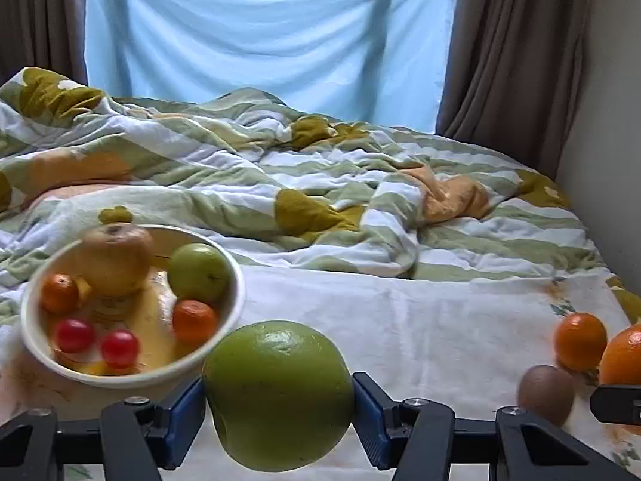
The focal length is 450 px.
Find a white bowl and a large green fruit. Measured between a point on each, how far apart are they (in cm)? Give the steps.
White bowl: pixel (40, 344), depth ~ 31.6 cm
Large green fruit: pixel (279, 392), depth ~ 11.9 cm
Gap across the image ~ 19.0 cm
Depth gap = 31.6 - 11.9 = 19.7 cm
Straight-line distance = sqrt(gap across the image**2 + depth gap**2) = sqrt(19.0**2 + 19.7**2) = 27.4 cm
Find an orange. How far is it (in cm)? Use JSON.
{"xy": [581, 333], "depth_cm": 34.0}
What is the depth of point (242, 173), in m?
0.892
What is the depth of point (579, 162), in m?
1.107
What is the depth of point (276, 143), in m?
1.120
